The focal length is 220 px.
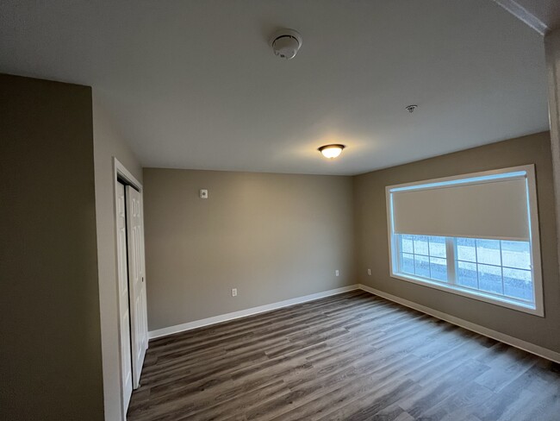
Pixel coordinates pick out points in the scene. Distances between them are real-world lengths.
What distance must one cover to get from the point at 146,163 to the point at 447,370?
13.9 ft

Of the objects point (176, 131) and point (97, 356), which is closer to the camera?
point (97, 356)

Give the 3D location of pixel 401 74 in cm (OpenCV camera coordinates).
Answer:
(69, -77, 126)

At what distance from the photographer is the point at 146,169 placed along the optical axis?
3217 mm

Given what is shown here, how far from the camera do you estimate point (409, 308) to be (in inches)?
147

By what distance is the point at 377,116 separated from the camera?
179 cm

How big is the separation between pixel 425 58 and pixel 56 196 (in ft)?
6.72

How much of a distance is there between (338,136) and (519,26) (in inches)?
54.2

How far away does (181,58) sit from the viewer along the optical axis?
107 centimetres

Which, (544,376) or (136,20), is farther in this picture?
(544,376)

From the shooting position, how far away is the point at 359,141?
2410 mm

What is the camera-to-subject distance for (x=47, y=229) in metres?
1.16

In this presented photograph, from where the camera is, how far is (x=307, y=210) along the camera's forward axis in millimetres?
4371

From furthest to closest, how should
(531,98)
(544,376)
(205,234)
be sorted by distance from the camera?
(205,234), (544,376), (531,98)

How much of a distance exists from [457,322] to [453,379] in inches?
50.2

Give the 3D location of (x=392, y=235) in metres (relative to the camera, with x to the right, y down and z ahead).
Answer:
(2.06, 0.47, 4.08)

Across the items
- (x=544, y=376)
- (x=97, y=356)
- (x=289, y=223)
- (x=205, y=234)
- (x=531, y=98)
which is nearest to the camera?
(x=97, y=356)

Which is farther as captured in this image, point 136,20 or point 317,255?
point 317,255

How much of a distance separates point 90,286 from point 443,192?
4.04 m

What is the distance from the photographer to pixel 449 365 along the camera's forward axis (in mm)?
2348

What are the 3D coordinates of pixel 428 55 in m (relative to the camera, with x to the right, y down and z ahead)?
(0.74, -0.77, 1.11)

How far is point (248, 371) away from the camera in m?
2.40

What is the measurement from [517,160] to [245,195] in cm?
356
